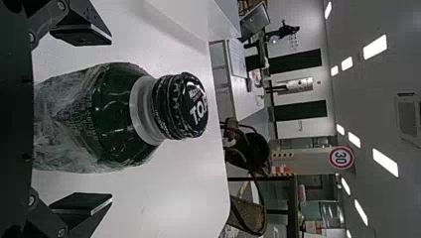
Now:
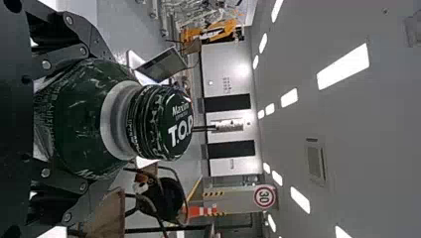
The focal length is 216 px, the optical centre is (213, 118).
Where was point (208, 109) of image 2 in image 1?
[272, 70]
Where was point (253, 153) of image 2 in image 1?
[324, 114]
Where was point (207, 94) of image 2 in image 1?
[271, 54]
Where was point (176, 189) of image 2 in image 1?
[261, 143]
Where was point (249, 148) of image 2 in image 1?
[320, 109]
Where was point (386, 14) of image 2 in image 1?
out of view
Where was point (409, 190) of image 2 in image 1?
out of view
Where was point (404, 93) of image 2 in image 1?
out of view
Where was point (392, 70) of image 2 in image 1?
out of view
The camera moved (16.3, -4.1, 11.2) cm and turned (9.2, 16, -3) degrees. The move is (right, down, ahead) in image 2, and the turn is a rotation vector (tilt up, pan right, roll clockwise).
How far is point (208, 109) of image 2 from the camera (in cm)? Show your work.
In image 1: (272, 70)
Lens distortion: small
With the camera's turn undone = (272, 70) rotated by (-9.2, -16, 3) degrees = (211, 108)
Disparity in x = 211 - 208 = 3 px, too small to triangulate
Depth ≈ 786.1 cm
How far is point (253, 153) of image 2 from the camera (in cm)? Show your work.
In image 1: (324, 114)
Lens distortion: small
With the camera's turn undone = (324, 114) rotated by (-9.2, -16, 3) degrees = (256, 152)
Disparity in x = 256 - 253 = 3 px, too small to triangulate
Depth ≈ 820.1 cm
